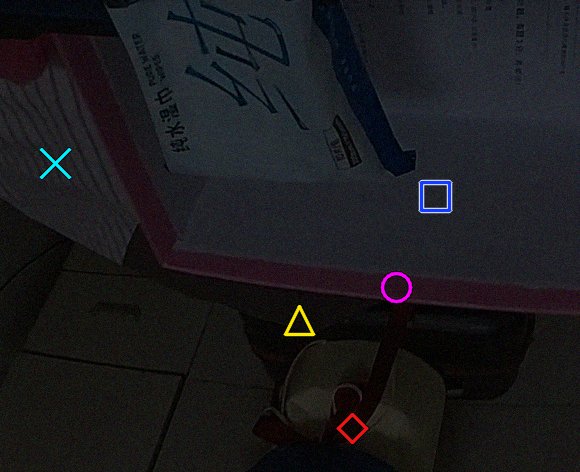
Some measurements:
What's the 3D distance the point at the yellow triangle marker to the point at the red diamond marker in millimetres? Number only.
199

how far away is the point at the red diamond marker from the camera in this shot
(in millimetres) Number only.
697

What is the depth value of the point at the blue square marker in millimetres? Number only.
293

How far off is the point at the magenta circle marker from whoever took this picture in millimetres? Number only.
267

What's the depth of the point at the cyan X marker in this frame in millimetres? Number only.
441

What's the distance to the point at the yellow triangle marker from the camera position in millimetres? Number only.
562

